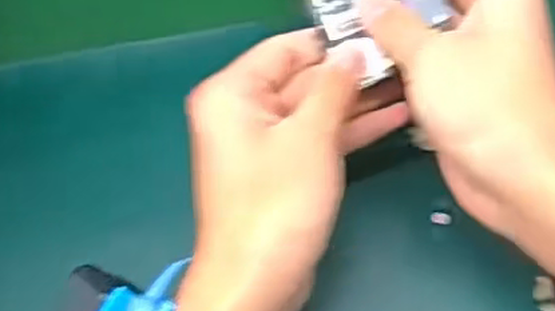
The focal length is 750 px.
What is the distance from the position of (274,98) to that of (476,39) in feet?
0.33

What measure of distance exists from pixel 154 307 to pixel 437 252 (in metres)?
0.17

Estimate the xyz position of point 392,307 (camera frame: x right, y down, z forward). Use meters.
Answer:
(0.061, 0.081, 0.400)

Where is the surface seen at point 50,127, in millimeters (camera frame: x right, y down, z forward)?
(-152, -19, 507)

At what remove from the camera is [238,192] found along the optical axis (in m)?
0.32

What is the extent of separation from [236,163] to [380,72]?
94 mm

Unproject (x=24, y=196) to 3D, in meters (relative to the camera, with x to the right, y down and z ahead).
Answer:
(-0.163, 0.026, 0.493)

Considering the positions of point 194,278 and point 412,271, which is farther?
point 412,271

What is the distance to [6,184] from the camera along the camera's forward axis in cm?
48.2

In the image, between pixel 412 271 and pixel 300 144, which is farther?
pixel 412 271

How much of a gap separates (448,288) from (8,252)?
0.27 metres

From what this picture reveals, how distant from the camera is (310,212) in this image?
323mm

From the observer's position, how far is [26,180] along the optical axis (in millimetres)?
494

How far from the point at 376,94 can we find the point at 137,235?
0.794 ft

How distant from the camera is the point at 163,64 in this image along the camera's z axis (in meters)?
0.56

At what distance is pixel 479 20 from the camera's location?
12.66 inches

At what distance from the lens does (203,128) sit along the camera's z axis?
1.110 feet

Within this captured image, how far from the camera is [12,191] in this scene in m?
0.49

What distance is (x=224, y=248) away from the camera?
1.057 feet

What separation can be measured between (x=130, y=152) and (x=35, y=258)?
0.10 meters
